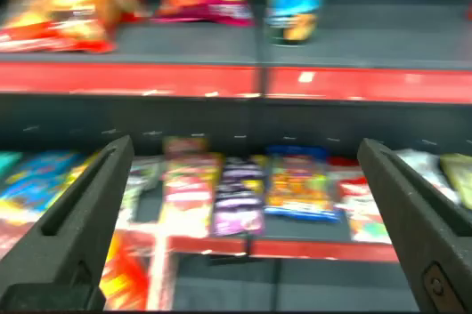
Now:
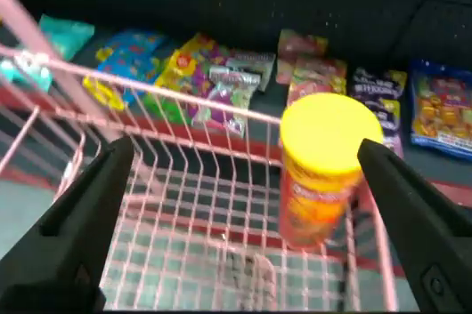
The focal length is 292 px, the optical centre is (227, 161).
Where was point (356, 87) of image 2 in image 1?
[224, 173]
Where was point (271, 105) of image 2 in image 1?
[156, 199]
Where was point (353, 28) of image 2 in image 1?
[215, 129]
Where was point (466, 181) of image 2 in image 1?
[312, 239]
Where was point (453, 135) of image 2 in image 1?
[298, 201]
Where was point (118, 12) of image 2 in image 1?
[34, 141]
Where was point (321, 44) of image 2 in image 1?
[198, 143]
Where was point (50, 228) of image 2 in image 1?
on the gripper
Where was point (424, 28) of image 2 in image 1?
[265, 122]
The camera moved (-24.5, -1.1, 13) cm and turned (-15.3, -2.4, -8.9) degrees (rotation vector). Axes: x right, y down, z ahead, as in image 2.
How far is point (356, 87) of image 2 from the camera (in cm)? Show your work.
Match in image 1: (224, 173)
Lens distortion: small
Without the rotation = (224, 173) rotated by (15.3, 2.4, 8.9) degrees = (241, 95)
Shift in x = 241 - 356 = -115 px
Pixels from centre = 241 - 227 = 14 px
Depth = (focal length · move right - pixels from centre · move ahead) / shift = (292 · (-24.5) - 14 · 13) / (-115) = (-7154 - 182) / (-115) = -7336 / (-115) = 63.8 cm
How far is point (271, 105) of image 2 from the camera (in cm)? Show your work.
Match in image 1: (156, 199)
Lens distortion: small
Without the rotation = (156, 199) rotated by (15.3, 2.4, 8.9) degrees = (170, 110)
Shift in x = 170 - 271 = -101 px
Pixels from centre = 170 - 227 = -57 px
Depth = (focal length · move right - pixels from centre · move ahead) / shift = (292 · (-24.5) - (-57) · 13) / (-101) = (-7154 - (-741)) / (-101) = -6413 / (-101) = 63.5 cm
